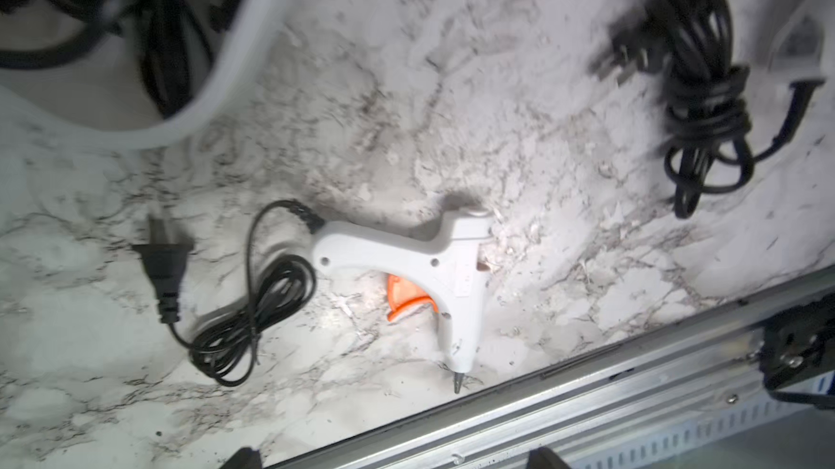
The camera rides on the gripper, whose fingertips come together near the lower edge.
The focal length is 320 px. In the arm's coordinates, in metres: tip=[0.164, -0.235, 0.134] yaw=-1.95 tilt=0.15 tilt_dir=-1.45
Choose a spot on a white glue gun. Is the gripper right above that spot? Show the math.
White glue gun: pixel (415, 258)
Spot straight below the gripper: (363, 288)
Error right in the picture ≈ 0.030 m
Error up in the picture ≈ 0.026 m
Picture right, in the arm's axes = (cos(yaw), sin(yaw)) = (cos(-1.95), sin(-1.95)) = (-0.370, -0.929)
Picture up, in the arm's axes = (-sin(yaw), cos(yaw)) = (0.929, -0.370)
Move = error right × picture right + error up × picture up = 0.030 × (-0.370, -0.929) + 0.026 × (0.929, -0.370) = (0.013, -0.037) m
New position = tip + move = (0.164, -0.235) + (0.013, -0.037) = (0.177, -0.272) m
Length of the move = √(0.013² + (-0.037)²) = 0.039 m
Lined up (within 0.02 m)? 0.039 ≥ 0.02, so no
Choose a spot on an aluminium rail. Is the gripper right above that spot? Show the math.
Aluminium rail: pixel (564, 387)
Spot straight below the gripper: (363, 288)
Error right in the picture ≈ 0.156 m
Error up in the picture ≈ -0.087 m
Picture right, in the arm's axes = (cos(yaw), sin(yaw)) = (cos(-1.95), sin(-1.95)) = (-0.370, -0.929)
Picture up, in the arm's axes = (-sin(yaw), cos(yaw)) = (0.929, -0.370)
Move = error right × picture right + error up × picture up = 0.156 × (-0.370, -0.929) + (-0.087) × (0.929, -0.370) = (-0.139, -0.113) m
New position = tip + move = (0.164, -0.235) + (-0.139, -0.113) = (0.025, -0.348) m
Length of the move = √((-0.139)² + (-0.113)²) = 0.179 m
Lined up (within 0.02 m)? 0.179 ≥ 0.02, so no
